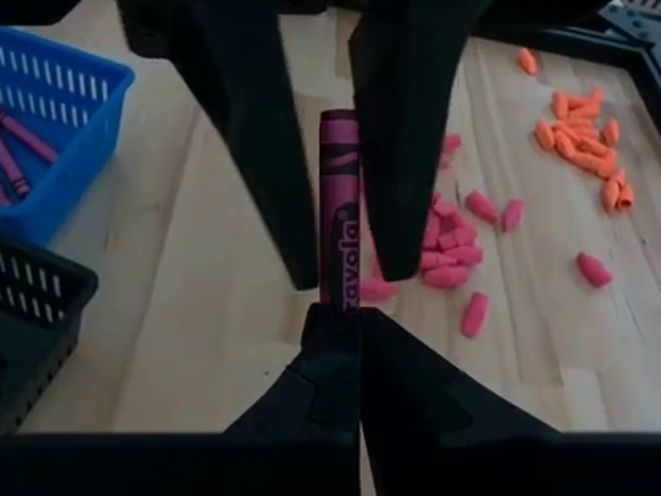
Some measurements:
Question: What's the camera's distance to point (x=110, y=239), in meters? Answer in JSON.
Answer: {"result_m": 0.282}

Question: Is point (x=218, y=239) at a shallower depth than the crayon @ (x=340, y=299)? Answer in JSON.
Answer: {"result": false}

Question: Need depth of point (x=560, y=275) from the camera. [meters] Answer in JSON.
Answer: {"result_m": 0.340}

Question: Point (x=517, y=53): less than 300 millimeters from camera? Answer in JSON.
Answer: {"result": false}

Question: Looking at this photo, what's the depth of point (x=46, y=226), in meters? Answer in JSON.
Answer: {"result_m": 0.256}

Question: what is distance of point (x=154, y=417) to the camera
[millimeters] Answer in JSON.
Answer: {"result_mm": 235}

